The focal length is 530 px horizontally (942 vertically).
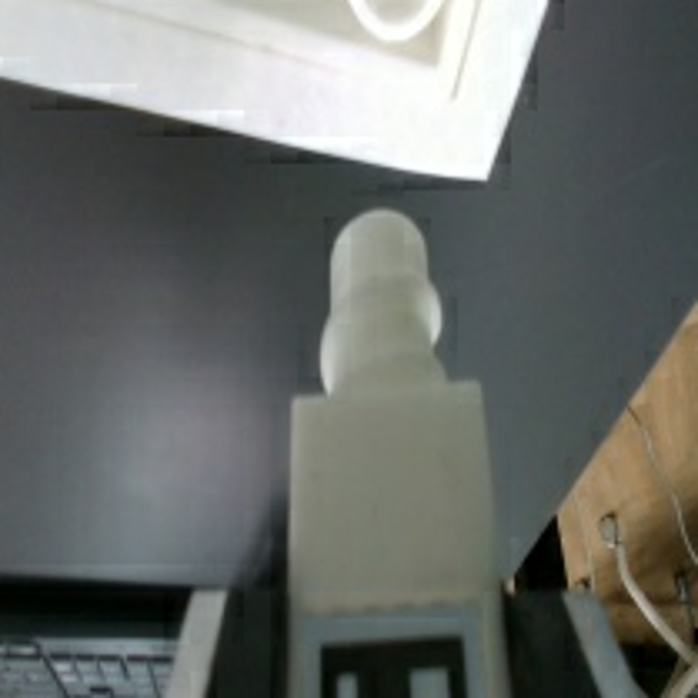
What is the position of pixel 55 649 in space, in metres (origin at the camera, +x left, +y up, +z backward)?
(0.255, -0.147, -0.464)

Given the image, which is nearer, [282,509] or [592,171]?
[592,171]

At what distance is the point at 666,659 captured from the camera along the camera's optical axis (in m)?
2.484

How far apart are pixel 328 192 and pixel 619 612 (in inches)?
103.34

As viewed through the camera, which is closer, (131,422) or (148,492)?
(131,422)

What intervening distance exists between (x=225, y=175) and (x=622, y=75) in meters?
0.166

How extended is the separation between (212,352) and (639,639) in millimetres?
2775

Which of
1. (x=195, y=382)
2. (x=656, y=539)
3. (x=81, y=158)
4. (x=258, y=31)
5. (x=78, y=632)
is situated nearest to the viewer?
(x=258, y=31)

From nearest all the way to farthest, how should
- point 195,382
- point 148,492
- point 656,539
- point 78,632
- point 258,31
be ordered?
1. point 258,31
2. point 195,382
3. point 148,492
4. point 78,632
5. point 656,539

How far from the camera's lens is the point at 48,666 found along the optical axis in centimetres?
48.5

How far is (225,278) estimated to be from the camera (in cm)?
26.1

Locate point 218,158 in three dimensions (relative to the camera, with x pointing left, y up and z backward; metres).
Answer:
(0.055, 0.046, -0.226)

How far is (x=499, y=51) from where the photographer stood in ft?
0.557

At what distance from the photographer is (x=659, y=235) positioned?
10.14 inches

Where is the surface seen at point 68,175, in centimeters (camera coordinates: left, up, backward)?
(11.9, 4.2, -22.7)

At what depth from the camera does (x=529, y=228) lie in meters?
0.252

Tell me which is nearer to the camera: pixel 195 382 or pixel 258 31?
pixel 258 31

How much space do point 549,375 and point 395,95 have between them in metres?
0.178

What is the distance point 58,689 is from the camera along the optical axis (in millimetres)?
519

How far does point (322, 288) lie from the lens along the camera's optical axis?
26.7 cm

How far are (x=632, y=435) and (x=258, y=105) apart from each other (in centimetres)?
194.2

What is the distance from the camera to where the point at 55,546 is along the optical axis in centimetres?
39.1

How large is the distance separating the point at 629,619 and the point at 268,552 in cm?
254.5
